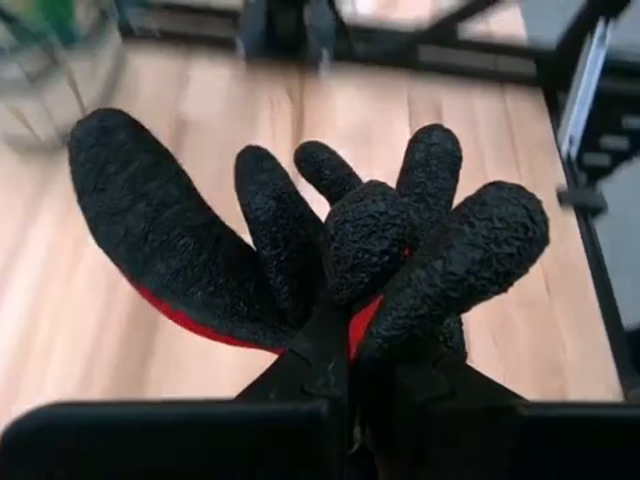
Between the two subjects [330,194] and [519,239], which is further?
[330,194]

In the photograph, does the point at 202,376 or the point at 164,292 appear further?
the point at 202,376

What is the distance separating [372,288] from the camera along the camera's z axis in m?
0.098

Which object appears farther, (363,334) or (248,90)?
(248,90)

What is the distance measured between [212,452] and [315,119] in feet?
1.699

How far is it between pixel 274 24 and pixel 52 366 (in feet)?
1.457

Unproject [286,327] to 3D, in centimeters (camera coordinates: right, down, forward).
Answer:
(-1.0, 2.4, 12.0)

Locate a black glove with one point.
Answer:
(324, 240)

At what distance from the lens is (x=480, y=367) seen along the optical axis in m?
0.411

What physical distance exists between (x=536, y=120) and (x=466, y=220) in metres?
0.577

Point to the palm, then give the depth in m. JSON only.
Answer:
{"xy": [364, 322], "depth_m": 0.089}

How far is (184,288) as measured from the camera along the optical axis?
0.115m

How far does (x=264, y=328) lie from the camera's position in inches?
4.73

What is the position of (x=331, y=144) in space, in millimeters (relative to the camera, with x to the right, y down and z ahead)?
(13, -112, 511)

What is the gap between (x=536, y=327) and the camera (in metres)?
0.437

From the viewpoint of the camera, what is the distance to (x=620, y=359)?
43.2cm

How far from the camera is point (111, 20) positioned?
1.501 feet

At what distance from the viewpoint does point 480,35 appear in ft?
2.003

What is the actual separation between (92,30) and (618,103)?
25.81 inches
